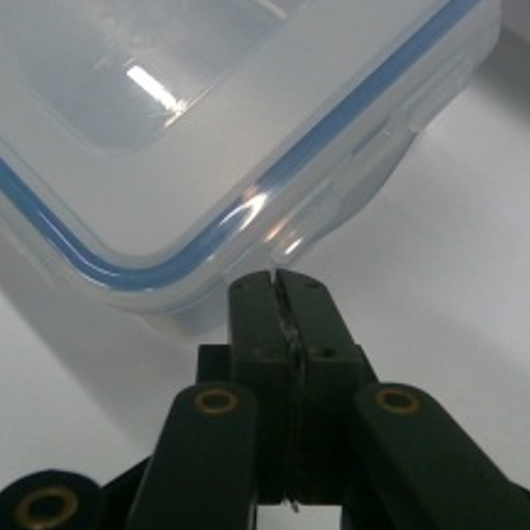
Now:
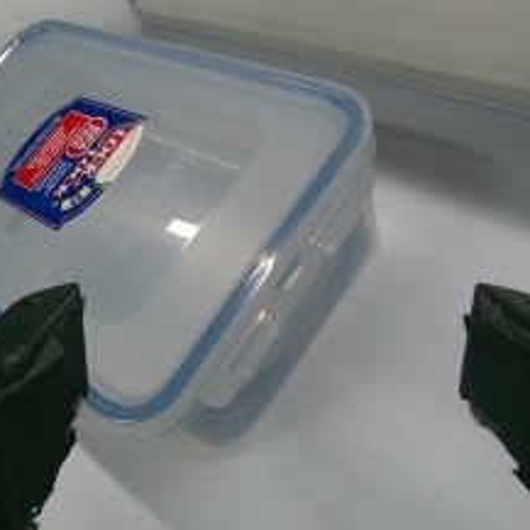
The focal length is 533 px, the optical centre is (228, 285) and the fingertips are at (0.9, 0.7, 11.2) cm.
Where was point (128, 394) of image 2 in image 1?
[118, 249]
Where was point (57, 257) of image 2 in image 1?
[37, 35]
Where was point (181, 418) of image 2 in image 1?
[188, 297]
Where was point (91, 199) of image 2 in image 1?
out of view
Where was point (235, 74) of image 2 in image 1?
out of view
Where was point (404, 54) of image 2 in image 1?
out of view
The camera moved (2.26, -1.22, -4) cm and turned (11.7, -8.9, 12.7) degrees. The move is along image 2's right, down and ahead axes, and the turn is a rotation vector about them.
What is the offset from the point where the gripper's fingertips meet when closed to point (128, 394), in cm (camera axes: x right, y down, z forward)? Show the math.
Match in image 1: (118, 249)
Lens distortion: small
Corrected for the turn = (118, 249) rotated by (-11.7, 8.9, -12.7) degrees = (208, 373)
Shift in x = 208 − 128 = 80 px
Pixels from centre = 208 − 228 = -20 px
Depth = (focal length × move right − pixels from centre × move ahead) ÷ shift = (533 × 2.26 − (-20) × (-4)) ÷ 80 = (1204.58 − 80) ÷ 80 = 1124.58 ÷ 80 = 14.1 cm
Right of the camera = (x − centre x) × depth ÷ focal length = (128 − 228) × 14.1 ÷ 533 = -2.6 cm
Down from the camera = (y − centre y) × depth ÷ focal length = (394 − 285) × 14.1 ÷ 533 = 2.9 cm
Offset = (right, down, depth) − fingertips = (-2.6, 2.9, 14.1) − (0.9, 0.7, 11.2) = (-3.5, 2.2, 2.9) cm
Between the fingers? no
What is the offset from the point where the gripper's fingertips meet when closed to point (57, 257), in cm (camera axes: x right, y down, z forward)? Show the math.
Match in image 1: (37, 35)
Lens distortion: small
Corrected for the turn = (37, 35) rotated by (-11.7, 8.9, -12.7) degrees = (101, 198)
Shift in y = 198 − 257 = -59 px
Pixels from centre = 198 − 285 = -87 px
Depth = (focal length × move down − pixels from centre × move ahead) ÷ shift = (533 × (-1.22) − (-87) × (-4)) ÷ (-59) = (-650.26 − 348) ÷ (-59) = -998.26 ÷ (-59) = 16.9 cm
Right of the camera = (x − centre x) × depth ÷ focal length = (57 − 228) × 16.9 ÷ 533 = -5.4 cm
Down from the camera = (y − centre y) × depth ÷ focal length = (257 − 285) × 16.9 ÷ 533 = -0.9 cm
Offset = (right, down, depth) − fingertips = (-5.4, -0.9, 16.9) − (0.9, 0.7, 11.2) = (-6.3, -1.6, 5.7) cm
Between the fingers? no
